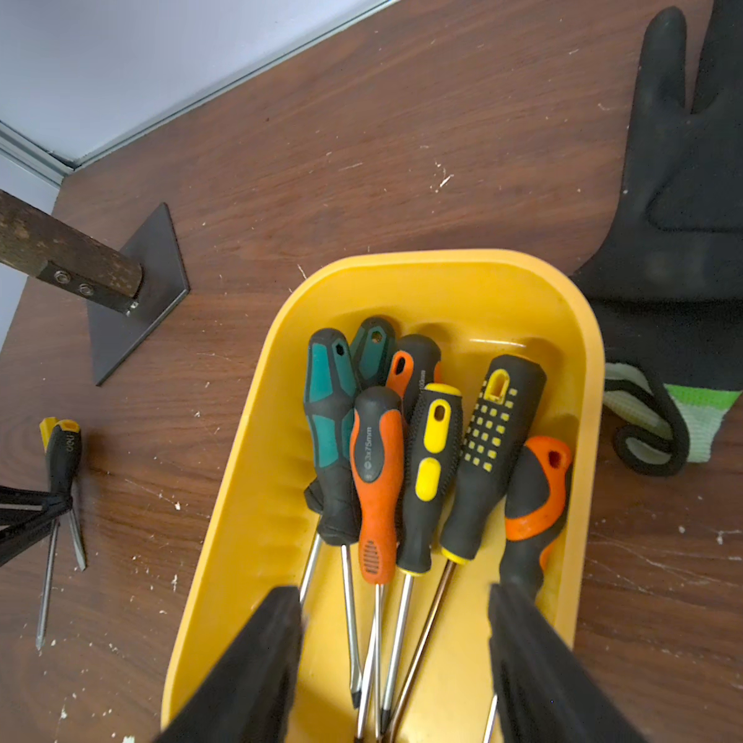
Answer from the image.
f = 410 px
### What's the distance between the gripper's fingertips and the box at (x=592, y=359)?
around 10.6 cm

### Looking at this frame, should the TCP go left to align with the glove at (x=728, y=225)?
nope

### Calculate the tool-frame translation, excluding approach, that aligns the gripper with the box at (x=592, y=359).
right 7.1 cm and up 2.6 cm

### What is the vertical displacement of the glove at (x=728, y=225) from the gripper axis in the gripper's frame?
up 6.1 cm

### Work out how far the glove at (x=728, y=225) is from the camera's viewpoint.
around 18.4 cm

